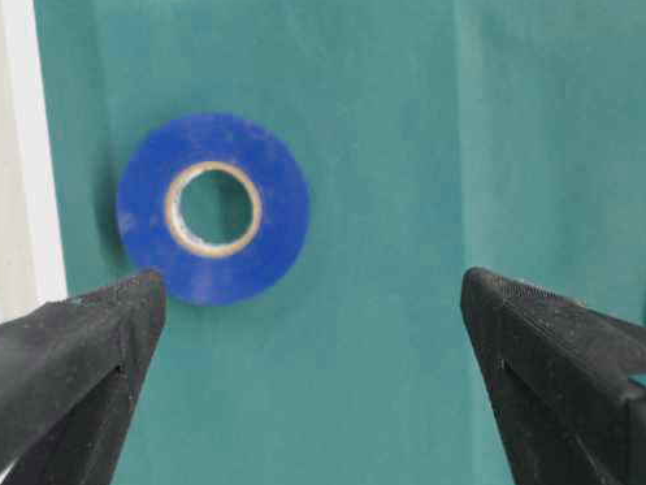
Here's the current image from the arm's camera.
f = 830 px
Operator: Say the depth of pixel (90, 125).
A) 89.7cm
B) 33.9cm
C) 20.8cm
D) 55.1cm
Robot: B
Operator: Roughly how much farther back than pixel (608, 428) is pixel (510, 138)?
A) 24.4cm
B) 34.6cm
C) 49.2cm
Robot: A
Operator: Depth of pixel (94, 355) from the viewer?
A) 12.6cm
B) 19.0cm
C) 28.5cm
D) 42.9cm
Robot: A
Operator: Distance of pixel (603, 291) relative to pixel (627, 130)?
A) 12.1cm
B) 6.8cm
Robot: B
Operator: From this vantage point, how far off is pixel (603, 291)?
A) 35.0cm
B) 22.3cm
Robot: A
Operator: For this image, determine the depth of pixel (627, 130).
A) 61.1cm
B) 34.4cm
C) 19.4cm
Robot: B
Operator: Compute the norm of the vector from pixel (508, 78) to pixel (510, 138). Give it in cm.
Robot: 2.4cm
